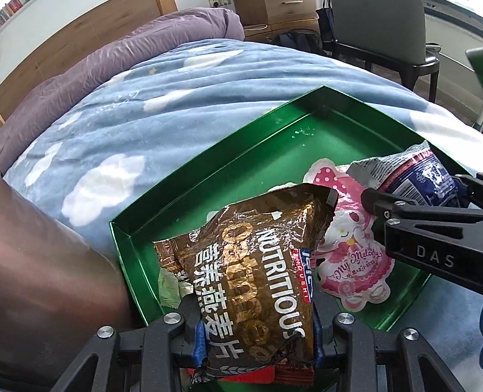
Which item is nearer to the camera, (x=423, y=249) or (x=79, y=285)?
(x=423, y=249)

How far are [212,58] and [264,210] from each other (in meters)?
0.573

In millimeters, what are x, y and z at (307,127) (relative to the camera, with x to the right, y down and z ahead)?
(77, -82, 257)

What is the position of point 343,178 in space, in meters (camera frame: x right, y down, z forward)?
(0.082, -0.015, 0.171)

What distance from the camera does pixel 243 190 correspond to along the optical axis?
22.1 centimetres

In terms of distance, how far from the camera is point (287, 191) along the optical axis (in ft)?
0.350

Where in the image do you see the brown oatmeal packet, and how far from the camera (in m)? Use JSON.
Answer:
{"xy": [256, 289], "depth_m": 0.077}

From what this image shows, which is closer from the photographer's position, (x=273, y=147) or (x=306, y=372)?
(x=306, y=372)

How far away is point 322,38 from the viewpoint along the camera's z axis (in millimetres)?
1204

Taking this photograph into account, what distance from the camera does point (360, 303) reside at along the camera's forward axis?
131mm

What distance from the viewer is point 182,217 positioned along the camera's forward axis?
0.723 feet

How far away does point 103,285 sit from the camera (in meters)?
0.134

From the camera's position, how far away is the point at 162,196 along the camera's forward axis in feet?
0.729

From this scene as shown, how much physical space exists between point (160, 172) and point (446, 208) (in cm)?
27.3

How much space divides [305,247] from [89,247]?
0.163 meters

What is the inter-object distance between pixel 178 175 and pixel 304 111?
16.9cm

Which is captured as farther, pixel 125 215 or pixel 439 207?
pixel 125 215

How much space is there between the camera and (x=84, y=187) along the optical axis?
293mm

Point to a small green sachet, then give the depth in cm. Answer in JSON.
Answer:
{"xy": [170, 285], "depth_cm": 16.4}
